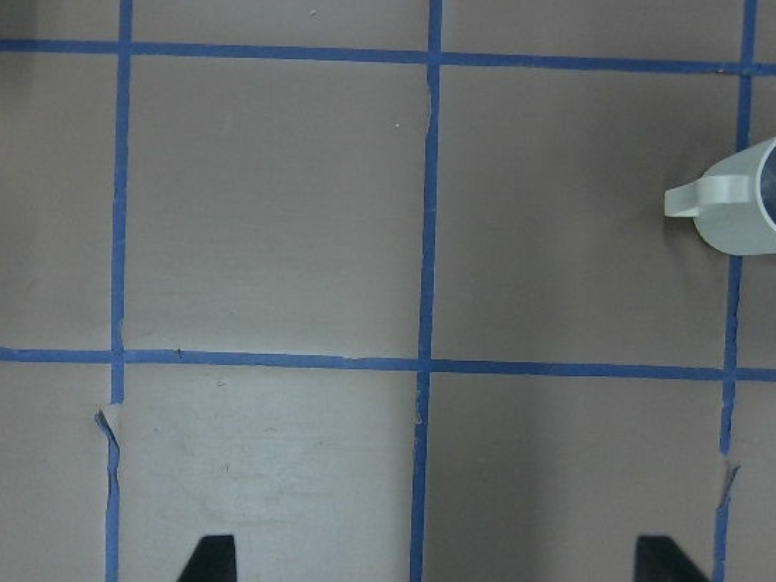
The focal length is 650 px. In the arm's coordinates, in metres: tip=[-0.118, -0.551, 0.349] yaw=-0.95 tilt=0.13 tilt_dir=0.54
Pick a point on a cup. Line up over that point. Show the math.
Cup: pixel (759, 202)
Spot straight below the gripper: (395, 398)
Error right in the image ≈ 0.234 m
Error up in the image ≈ 0.133 m
Image right, in the arm's axes = (cos(yaw), sin(yaw)) = (cos(-0.95), sin(-0.95)) = (0.582, -0.813)
Image up, in the arm's axes = (-sin(yaw), cos(yaw)) = (0.813, 0.582)
Move = error right × image right + error up × image up = 0.234 × (0.582, -0.813) + 0.133 × (0.813, 0.582) = (0.244, -0.113) m
Goal = tip + move = (-0.118, -0.551) + (0.244, -0.113) = (0.126, -0.664) m
Length of the move = √(0.244² + (-0.113)²) = 0.269 m
Lined up before moving (within 0.02 m)? 0.269 ≥ 0.02, so no
